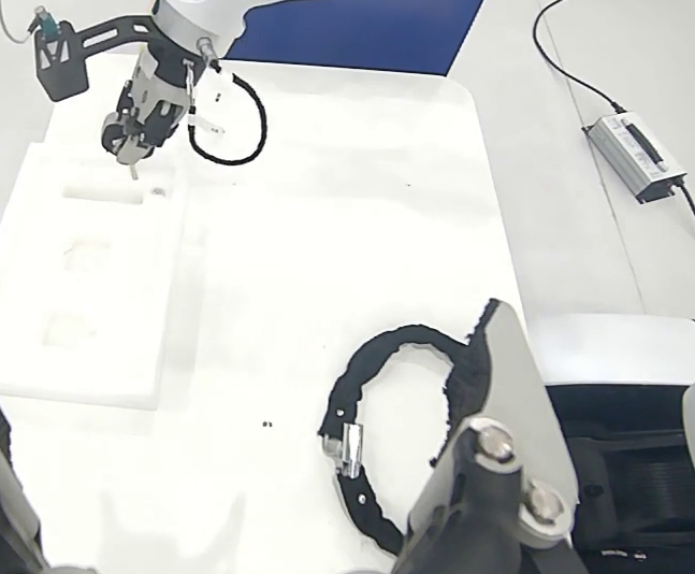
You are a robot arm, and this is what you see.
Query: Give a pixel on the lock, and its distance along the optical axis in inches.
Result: x=379, y=400, 21.8 inches
